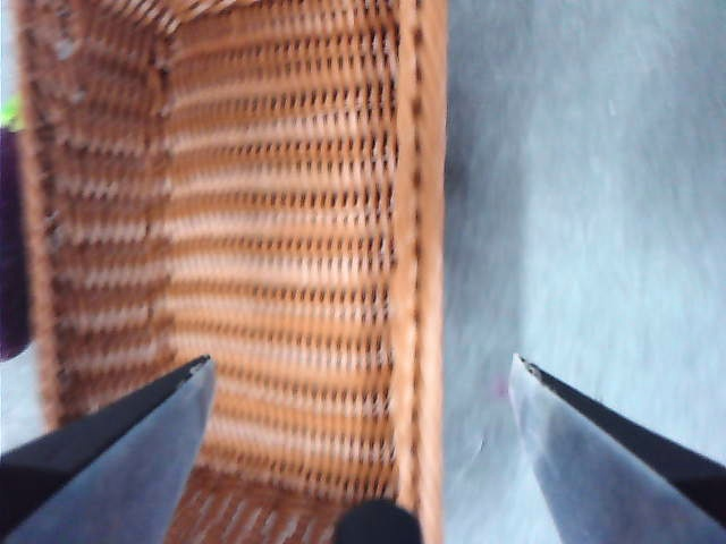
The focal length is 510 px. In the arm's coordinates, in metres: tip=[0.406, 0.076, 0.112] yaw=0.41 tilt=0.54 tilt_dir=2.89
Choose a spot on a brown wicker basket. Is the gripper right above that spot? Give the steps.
Brown wicker basket: pixel (284, 226)
Where the gripper would land: (423, 342)
Error right in the image ≈ -0.082 m
Error up in the image ≈ 0.040 m
Image right, in the arm's axes = (cos(yaw), sin(yaw)) = (cos(0.41), sin(0.41)) = (0.917, 0.399)
Image up, in the arm's axes = (-sin(yaw), cos(yaw)) = (-0.399, 0.917)
Move = error right × image right + error up × image up = -0.082 × (0.917, 0.399) + 0.040 × (-0.399, 0.917) = (-0.091, 0.004) m
Goal = tip + move = (0.406, 0.076) + (-0.091, 0.004) = (0.315, 0.080) m
Distance to move = √((-0.091)² + 0.004²) = 0.091 m
Lined up (within 0.02 m)? 0.091 ≥ 0.02, so no
